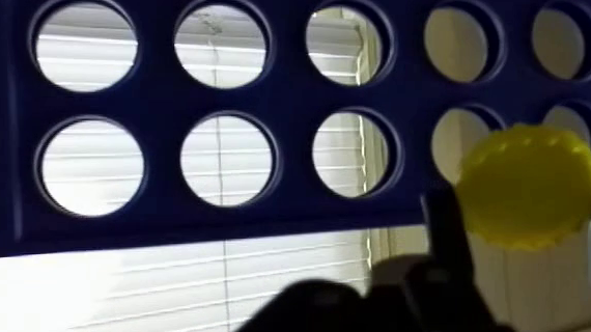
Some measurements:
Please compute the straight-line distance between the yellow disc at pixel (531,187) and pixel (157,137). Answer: Somewhere around 9.9 cm.
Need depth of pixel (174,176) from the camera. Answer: Estimated at 20.6 cm.
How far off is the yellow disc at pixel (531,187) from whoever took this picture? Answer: Roughly 15.9 cm.
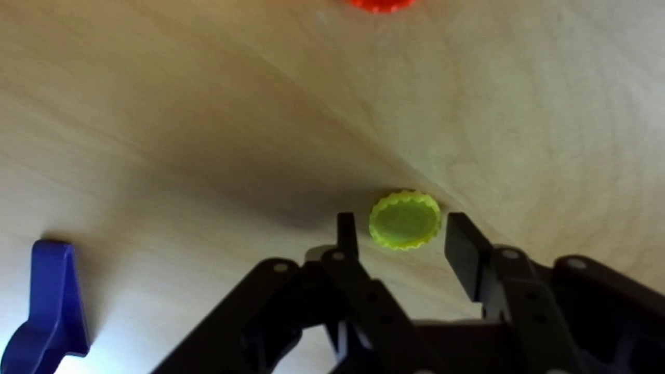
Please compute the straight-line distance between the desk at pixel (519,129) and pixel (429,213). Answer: Somewhere around 4.8 cm.
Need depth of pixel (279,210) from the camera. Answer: Estimated at 17.0 cm.
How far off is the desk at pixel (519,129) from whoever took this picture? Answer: Roughly 14.5 cm.
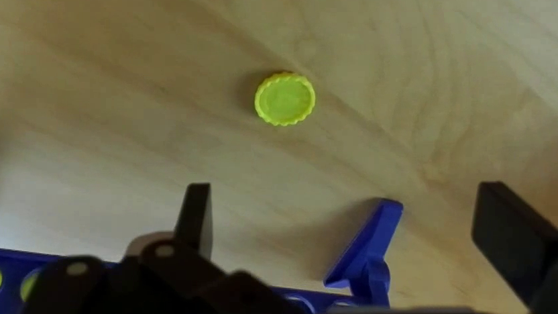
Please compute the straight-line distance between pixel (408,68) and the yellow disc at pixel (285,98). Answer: Somewhere around 6.6 cm.
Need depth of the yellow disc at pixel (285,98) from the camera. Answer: Estimated at 25.9 cm.
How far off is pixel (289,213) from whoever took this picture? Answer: Roughly 33.4 cm.
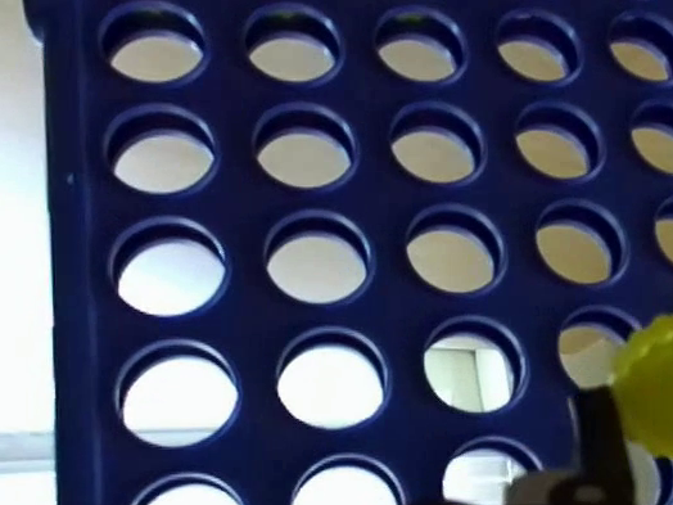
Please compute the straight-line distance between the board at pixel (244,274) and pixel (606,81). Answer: Somewhere around 12.0 cm.
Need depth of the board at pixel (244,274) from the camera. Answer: Estimated at 24.1 cm.
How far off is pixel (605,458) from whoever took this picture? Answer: Roughly 13.0 cm.
